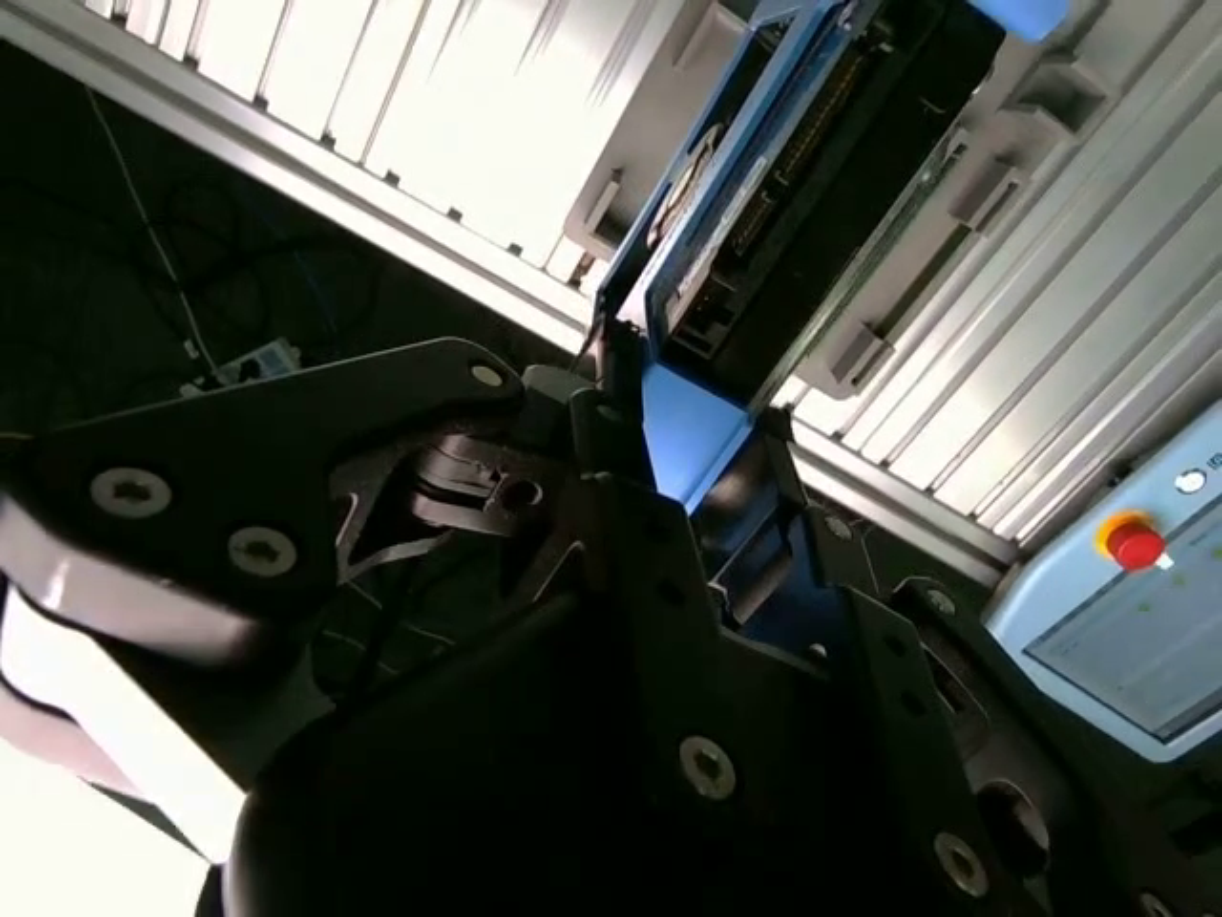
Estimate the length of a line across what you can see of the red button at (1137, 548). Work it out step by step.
Actual size ≈ 3.2 cm
Endpoints: (1116, 527), (1154, 565)
Apparent size = √((1154 − 1116)² + (565 − 527)²) = 54 px
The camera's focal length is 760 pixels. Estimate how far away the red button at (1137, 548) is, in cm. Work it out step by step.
Distance from the camera = focal length × actual size ÷ apparent size = 760 × 3.2 ÷ 54 = 45.0 cm
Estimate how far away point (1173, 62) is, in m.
0.391
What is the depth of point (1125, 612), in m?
0.522
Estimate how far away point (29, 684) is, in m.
0.072
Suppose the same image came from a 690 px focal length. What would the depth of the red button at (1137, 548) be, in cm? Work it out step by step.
Distance from the camera = focal length × actual size ÷ apparent size = 690 × 3.2 ÷ 54 = 40.9 cm
